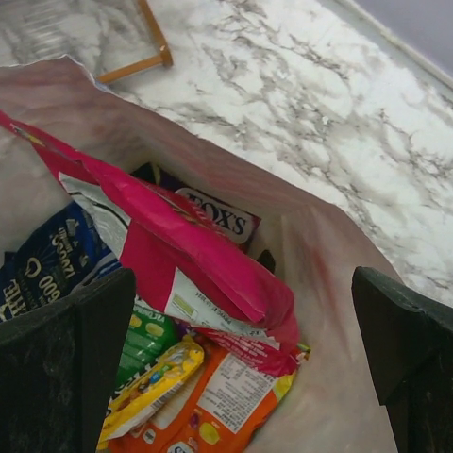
- If you numbered the orange wrapper at x=235, y=396 and the blue packet at x=41, y=264 from left to right, which would get number 1: the blue packet at x=41, y=264 or the orange wrapper at x=235, y=396?
- the blue packet
- If the arm adds an item to the right end of the row formed by the orange wrapper at x=235, y=396 and the blue packet at x=41, y=264, which one does it go next to, the blue packet at x=41, y=264 or the orange wrapper at x=235, y=396?
- the orange wrapper
- Sweeping your gaze up the frame from its lower edge, which would you notice first, the blue packet at x=41, y=264 or the green wrapper at x=145, y=344?
- the green wrapper
- Which way, right or left, should you tell someone standing in front of the camera and facing it to turn so the yellow bar at x=150, y=377 is straight ahead?
- right
